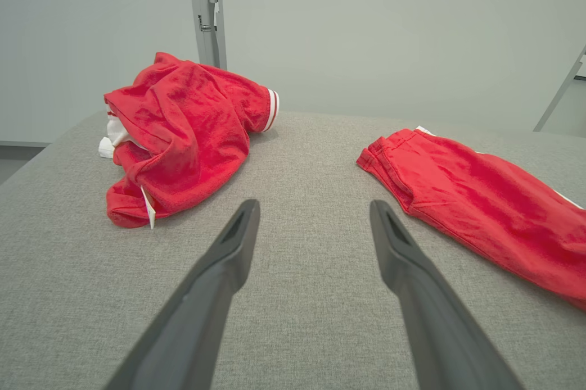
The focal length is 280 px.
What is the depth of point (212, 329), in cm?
6.6
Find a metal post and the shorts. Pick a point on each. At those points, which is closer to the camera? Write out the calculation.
Metal post: pixel (210, 34), depth ≈ 63.6 cm
Shorts: pixel (508, 224), depth ≈ 25.3 cm
Depths: 25.3 < 63.6
Answer: shorts
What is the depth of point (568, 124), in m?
1.792
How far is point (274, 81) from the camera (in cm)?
70.7
